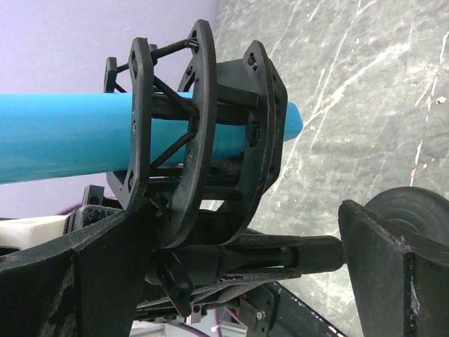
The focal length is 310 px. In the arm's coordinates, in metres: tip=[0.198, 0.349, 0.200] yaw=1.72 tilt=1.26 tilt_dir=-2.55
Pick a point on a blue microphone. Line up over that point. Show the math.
Blue microphone: pixel (43, 137)
Where the gripper would land: (430, 210)
Offset right in the picture ≈ 0.001 m
Offset up in the picture ≈ 0.020 m
Picture right, in the arm's axes = (cos(yaw), sin(yaw)) = (cos(1.72), sin(1.72)) = (-0.149, 0.989)
Picture up, in the arm's axes = (-sin(yaw), cos(yaw)) = (-0.989, -0.149)
Move = offset right × picture right + offset up × picture up = 0.001 × (-0.149, 0.989) + 0.020 × (-0.989, -0.149) = (-0.020, -0.002) m
Goal = tip + move = (0.198, 0.349) + (-0.020, -0.002) = (0.178, 0.347) m
Distance to move = √((-0.020)² + (-0.002)²) = 0.02010 m
Already lined up (within 0.02 m)? 0.02010 ≥ 0.02, so no
